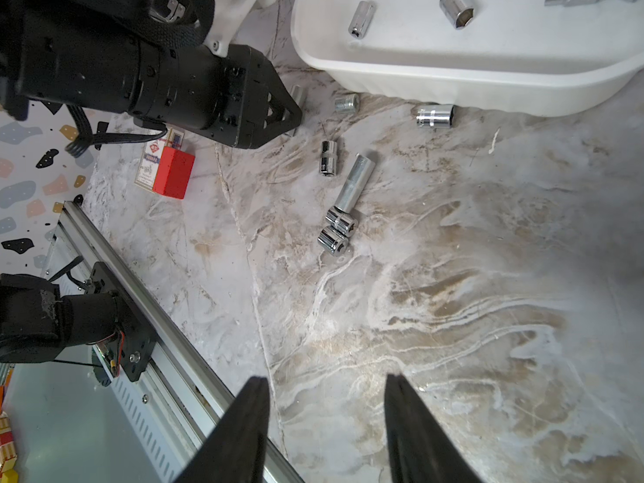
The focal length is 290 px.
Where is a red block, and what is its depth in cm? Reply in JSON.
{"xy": [175, 162], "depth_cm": 38.5}
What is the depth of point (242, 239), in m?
0.337
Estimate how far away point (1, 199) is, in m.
0.533
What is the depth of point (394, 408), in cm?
8.2
